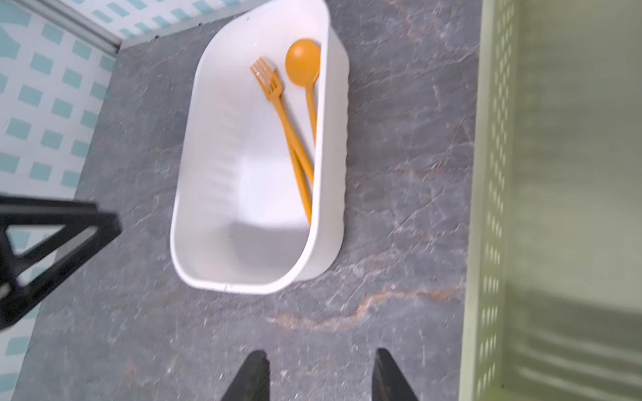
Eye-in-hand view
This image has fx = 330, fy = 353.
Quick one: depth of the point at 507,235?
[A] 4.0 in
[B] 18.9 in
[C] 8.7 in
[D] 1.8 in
C

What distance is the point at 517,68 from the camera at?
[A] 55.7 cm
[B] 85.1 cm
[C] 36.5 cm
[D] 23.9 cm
D

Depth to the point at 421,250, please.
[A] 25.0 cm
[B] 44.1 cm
A

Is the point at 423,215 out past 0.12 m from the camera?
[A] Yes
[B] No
A

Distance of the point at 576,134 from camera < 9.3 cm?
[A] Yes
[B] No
B

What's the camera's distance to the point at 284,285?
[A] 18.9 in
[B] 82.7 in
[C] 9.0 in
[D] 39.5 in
C

